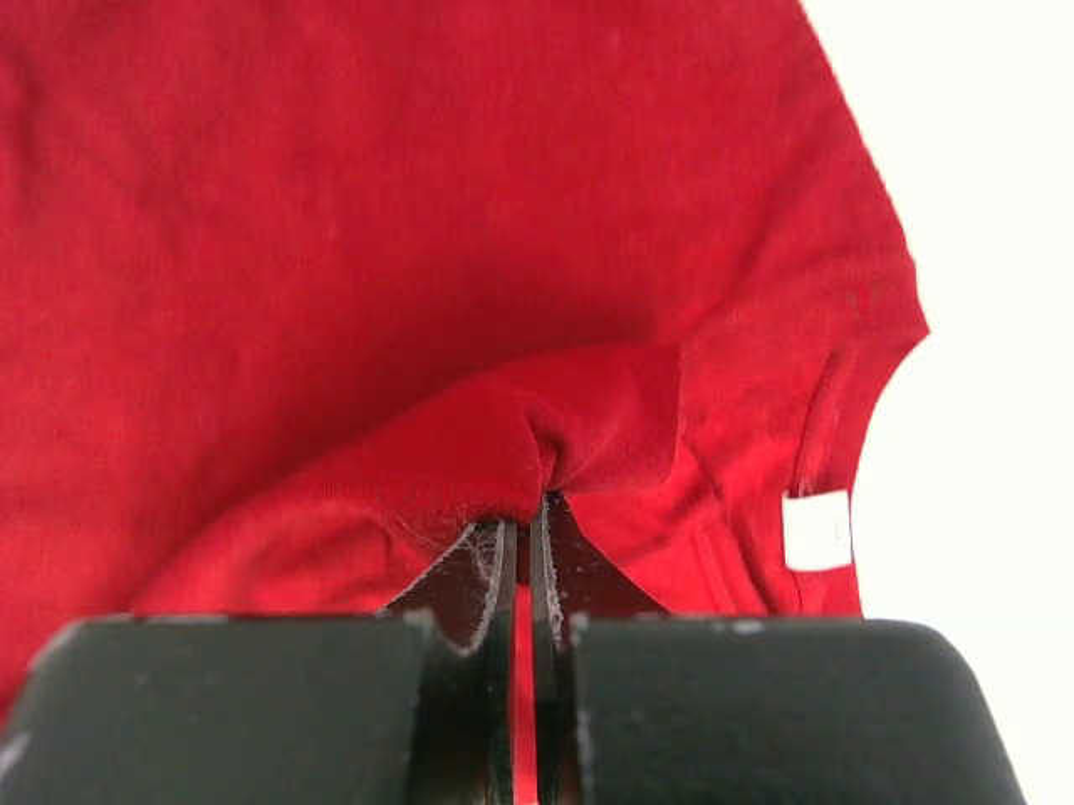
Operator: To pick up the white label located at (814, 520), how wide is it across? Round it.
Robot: 0.02 m
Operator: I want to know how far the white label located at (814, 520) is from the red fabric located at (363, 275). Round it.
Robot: 0.16 m
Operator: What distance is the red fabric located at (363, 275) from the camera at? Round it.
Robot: 0.18 m
